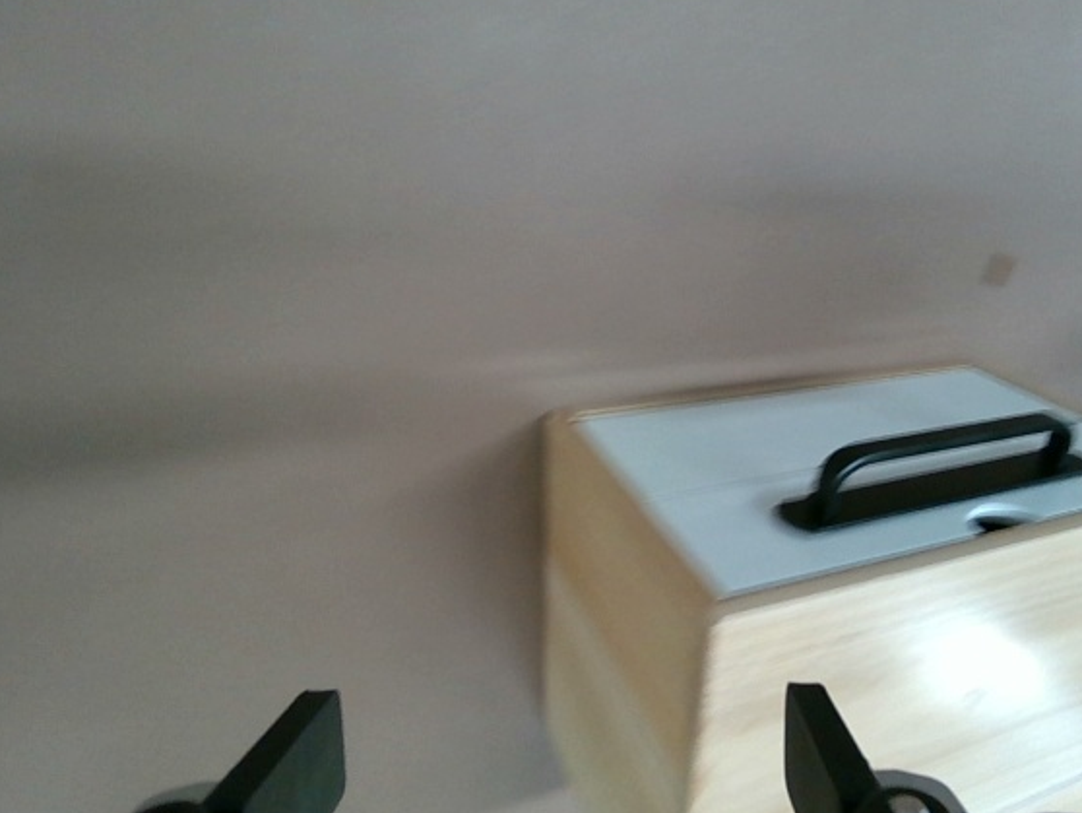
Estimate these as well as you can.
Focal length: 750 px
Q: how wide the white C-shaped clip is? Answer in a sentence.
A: There isn't a white C-shaped clip in this view.
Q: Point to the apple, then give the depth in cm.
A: I can't see the apple here.
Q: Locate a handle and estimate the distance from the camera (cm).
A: (941,474), 38.5 cm
